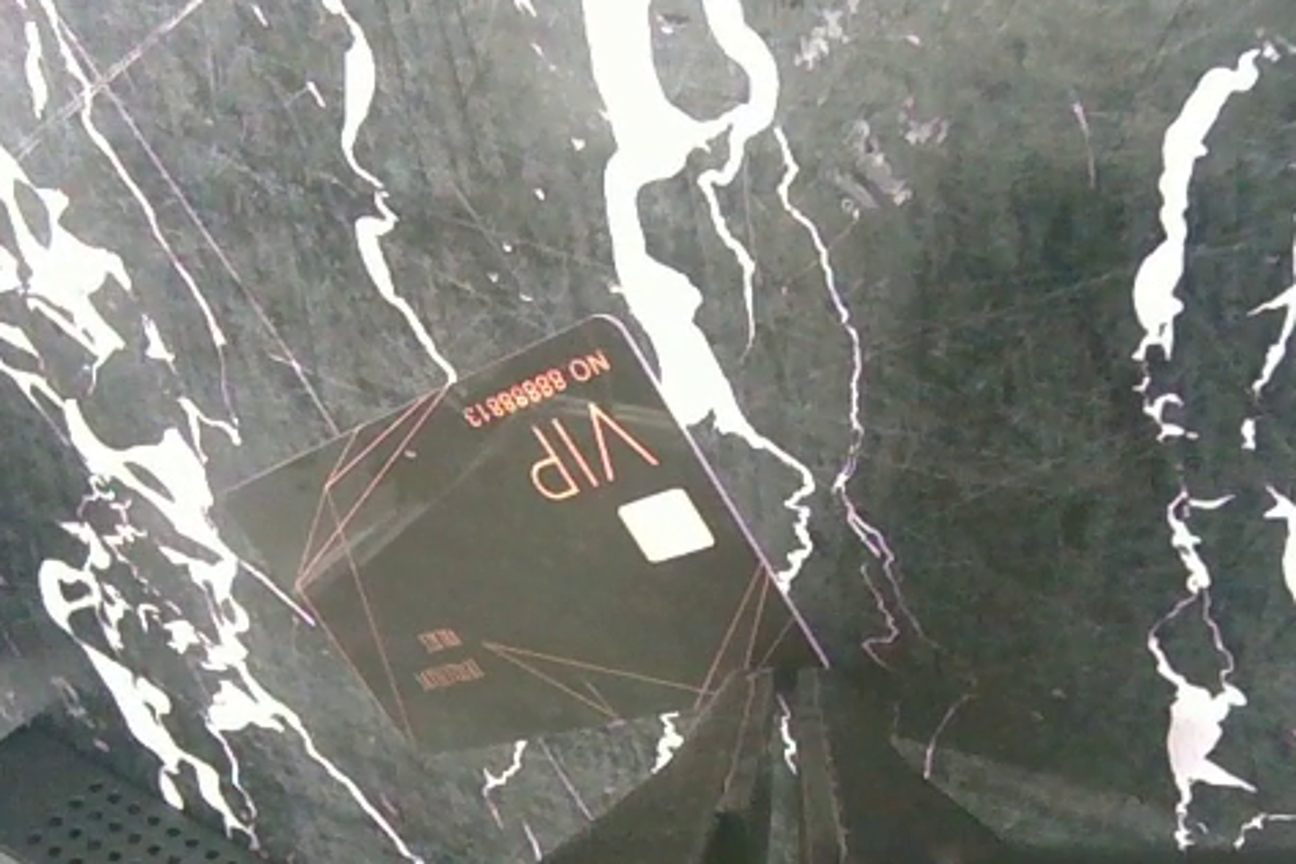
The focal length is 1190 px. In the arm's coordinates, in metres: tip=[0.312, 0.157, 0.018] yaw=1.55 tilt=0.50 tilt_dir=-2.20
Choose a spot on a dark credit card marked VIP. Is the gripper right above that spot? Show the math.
Dark credit card marked VIP: at (509, 545)
Going straight down, the gripper lands at: (796, 673)
Gap right in the image: about -0.041 m
Gap up in the image: about 0.009 m
Image right, in the arm's axes = (cos(yaw), sin(yaw)) = (cos(1.55), sin(1.55)) = (0.021, 1.000)
Image up, in the arm's axes = (-sin(yaw), cos(yaw)) = (-1.000, 0.021)
Move = gap right * image right + gap up * image up = -0.041 * (0.021, 1.000) + 0.009 * (-1.000, 0.021) = (-0.010, -0.041) m
Target = tip + move = (0.312, 0.157) + (-0.010, -0.041) = (0.302, 0.116) m
Length of the move = sqrt((-0.010)^2 + (-0.041)^2) = 0.042 m
Lined up (within 0.02 m)? 0.042 >= 0.02, so no
